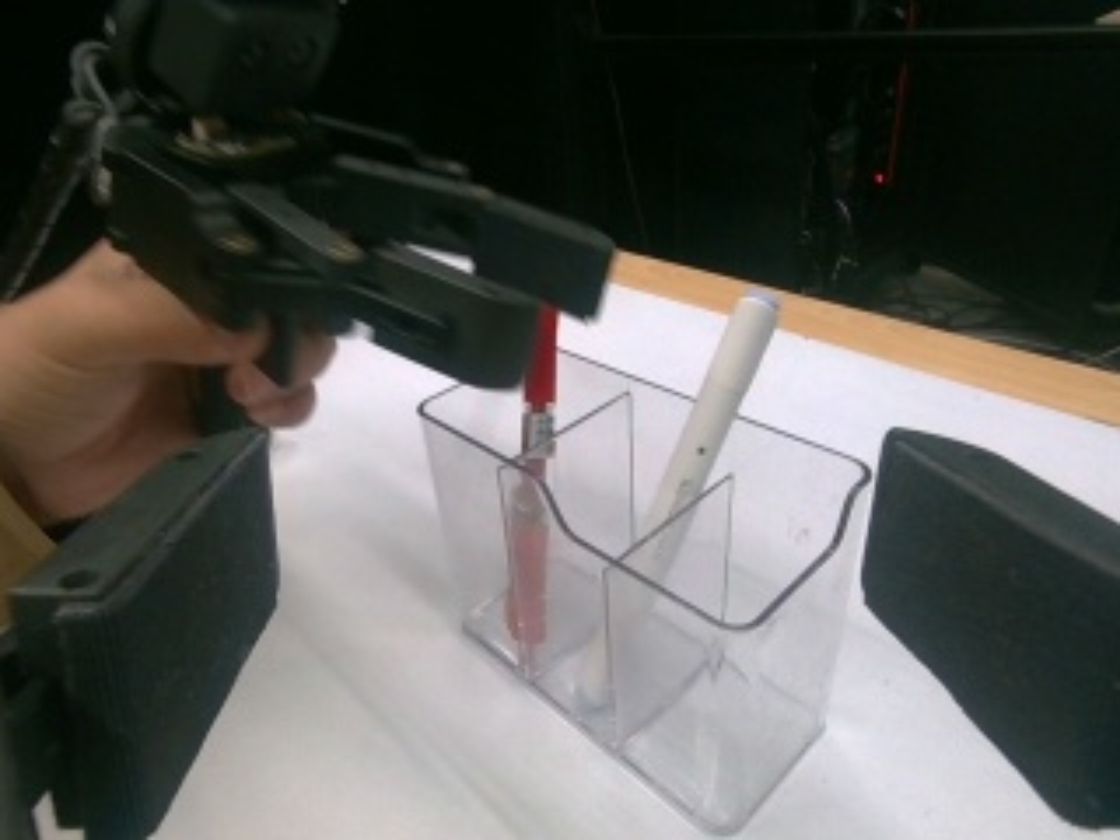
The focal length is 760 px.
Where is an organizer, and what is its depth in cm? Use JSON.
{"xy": [677, 649], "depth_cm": 19.4}
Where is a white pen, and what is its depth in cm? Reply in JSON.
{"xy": [754, 313], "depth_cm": 21.0}
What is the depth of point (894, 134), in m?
1.978
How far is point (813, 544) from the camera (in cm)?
22.4
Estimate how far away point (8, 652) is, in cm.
6.3
